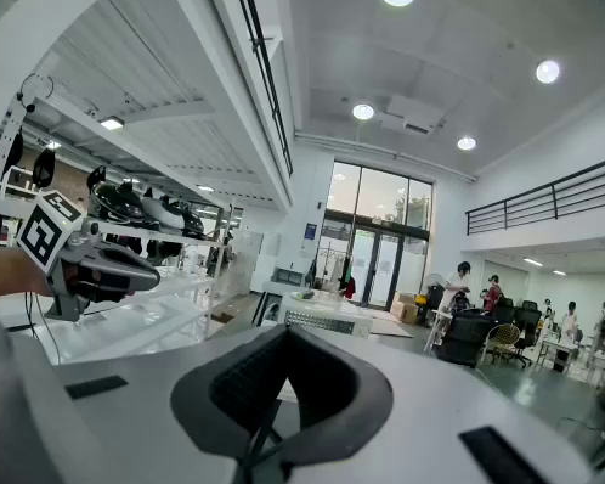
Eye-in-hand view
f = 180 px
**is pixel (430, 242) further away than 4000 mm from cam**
yes

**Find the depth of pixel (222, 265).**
416.7 cm

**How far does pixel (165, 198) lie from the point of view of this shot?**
158.9 cm

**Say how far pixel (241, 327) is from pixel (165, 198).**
203.1 cm

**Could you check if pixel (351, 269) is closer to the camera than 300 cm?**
no

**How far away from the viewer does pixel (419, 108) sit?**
335.1 cm

